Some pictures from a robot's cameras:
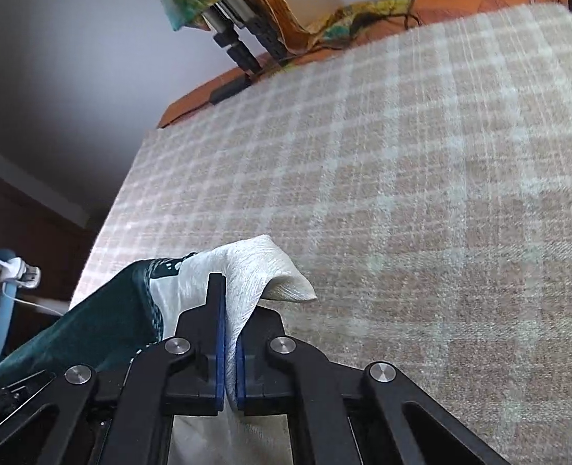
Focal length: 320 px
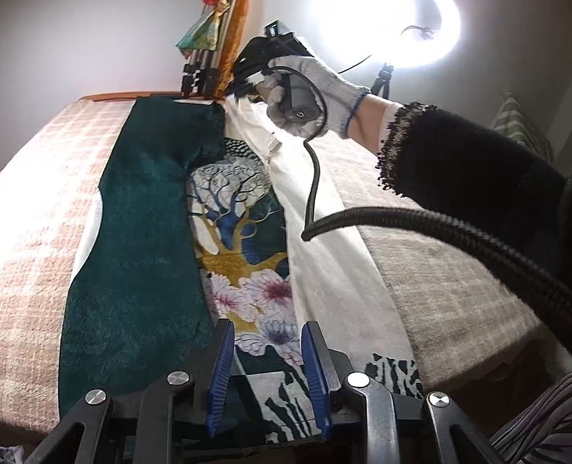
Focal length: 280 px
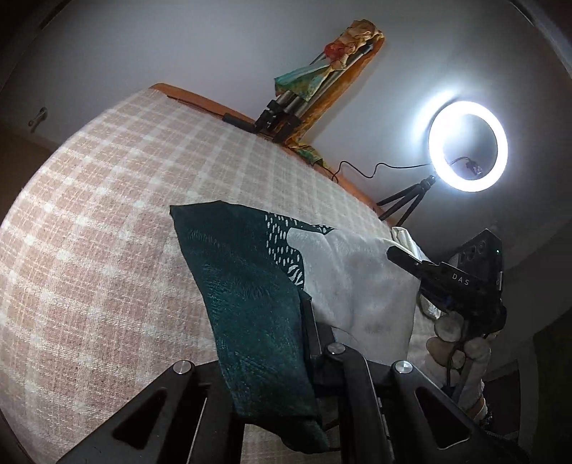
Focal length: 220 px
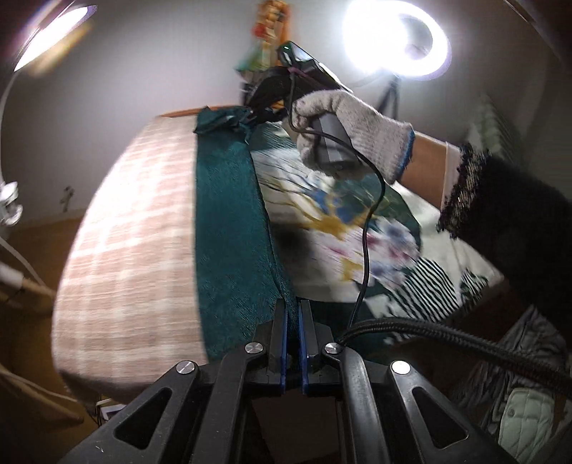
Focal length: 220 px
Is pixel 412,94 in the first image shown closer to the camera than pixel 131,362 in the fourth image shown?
No

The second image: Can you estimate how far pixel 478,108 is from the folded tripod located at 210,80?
~83.1 centimetres

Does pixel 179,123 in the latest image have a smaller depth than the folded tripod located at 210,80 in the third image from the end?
Yes

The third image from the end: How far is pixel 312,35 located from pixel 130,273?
~59.3 centimetres

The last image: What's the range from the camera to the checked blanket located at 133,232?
~19.0 centimetres

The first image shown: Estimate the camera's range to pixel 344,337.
~15.8 centimetres

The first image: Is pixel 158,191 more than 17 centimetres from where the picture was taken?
Yes

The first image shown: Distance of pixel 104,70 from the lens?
~45.1 centimetres

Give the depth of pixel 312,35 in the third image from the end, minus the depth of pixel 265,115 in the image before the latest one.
9.4 centimetres

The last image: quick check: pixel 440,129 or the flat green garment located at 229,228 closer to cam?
The flat green garment located at 229,228

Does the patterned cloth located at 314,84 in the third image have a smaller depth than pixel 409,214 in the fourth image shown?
No

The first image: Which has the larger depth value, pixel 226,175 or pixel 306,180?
Pixel 226,175

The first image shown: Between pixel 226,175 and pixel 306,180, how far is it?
~10.0 centimetres

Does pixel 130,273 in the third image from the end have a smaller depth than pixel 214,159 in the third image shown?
Yes

